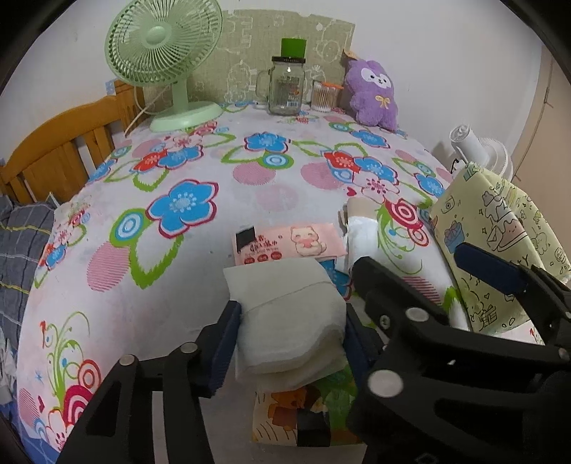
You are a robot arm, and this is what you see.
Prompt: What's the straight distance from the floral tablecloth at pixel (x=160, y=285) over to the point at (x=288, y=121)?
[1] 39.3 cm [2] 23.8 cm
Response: 1

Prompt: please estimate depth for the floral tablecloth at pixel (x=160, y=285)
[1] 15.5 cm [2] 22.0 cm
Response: 1

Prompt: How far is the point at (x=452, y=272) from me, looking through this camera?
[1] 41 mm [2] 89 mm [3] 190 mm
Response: 3

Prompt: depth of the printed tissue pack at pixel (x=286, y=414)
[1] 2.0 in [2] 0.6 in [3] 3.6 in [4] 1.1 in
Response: 3

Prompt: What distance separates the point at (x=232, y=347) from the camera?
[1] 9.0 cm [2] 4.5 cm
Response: 1

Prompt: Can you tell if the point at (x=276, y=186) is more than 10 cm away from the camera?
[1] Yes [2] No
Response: 1

